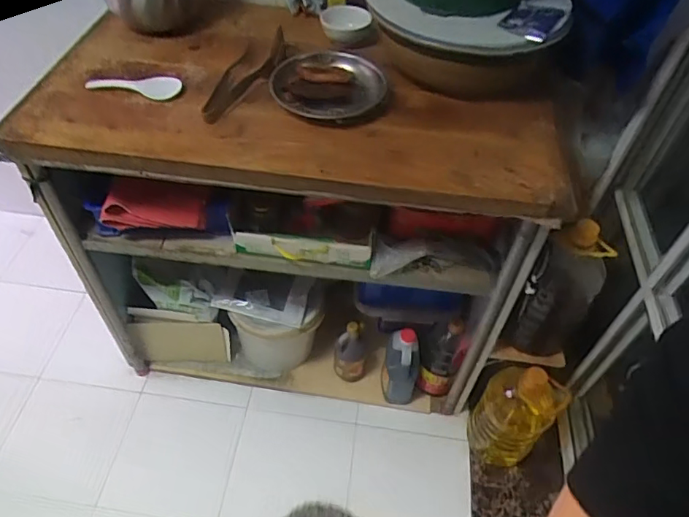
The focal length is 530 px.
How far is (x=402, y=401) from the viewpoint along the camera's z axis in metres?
1.43

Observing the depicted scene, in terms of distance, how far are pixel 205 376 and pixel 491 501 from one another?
0.79 meters

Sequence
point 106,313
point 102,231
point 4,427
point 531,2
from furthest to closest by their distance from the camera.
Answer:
point 4,427, point 106,313, point 102,231, point 531,2

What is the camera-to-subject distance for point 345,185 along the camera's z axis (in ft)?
2.65

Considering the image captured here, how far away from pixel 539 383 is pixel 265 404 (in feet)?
2.30

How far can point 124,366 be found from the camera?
1.42 metres

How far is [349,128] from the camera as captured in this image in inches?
32.94

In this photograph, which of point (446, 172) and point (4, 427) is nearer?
point (446, 172)

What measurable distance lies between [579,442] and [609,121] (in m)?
0.77

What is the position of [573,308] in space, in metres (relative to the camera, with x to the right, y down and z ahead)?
(0.480, 0.105, 1.123)

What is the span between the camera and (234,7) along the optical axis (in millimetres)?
1085

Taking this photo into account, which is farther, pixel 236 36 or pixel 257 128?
pixel 236 36

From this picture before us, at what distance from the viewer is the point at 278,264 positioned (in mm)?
1054

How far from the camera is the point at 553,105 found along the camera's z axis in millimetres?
991

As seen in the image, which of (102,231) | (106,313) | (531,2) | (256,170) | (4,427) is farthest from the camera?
(4,427)

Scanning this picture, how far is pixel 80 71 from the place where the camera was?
89.6cm

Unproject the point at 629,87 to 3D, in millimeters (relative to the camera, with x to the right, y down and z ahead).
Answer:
(530, -317, 1000)

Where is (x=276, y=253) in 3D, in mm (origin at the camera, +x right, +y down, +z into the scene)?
(-134, -11, 1028)

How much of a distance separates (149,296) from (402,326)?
0.65 m

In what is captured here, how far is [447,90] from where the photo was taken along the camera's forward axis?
0.90 metres

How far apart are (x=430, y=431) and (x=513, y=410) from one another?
10.19 inches

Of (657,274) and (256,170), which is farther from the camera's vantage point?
(657,274)

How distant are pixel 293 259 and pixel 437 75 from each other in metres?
0.42
